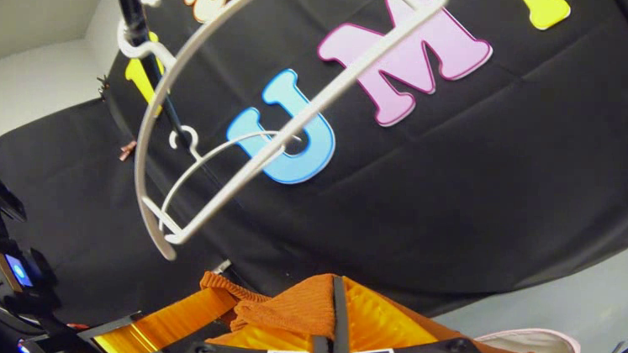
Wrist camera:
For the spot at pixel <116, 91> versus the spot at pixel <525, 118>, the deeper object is the spot at pixel <116, 91>.
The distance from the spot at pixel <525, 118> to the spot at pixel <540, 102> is 6.1 cm.
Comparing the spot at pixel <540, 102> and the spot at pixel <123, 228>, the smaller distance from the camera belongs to the spot at pixel <540, 102>.
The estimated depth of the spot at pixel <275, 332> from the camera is 8.7 cm.
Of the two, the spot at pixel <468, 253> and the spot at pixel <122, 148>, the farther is the spot at pixel <122, 148>.
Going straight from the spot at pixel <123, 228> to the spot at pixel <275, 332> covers 127.8 cm.
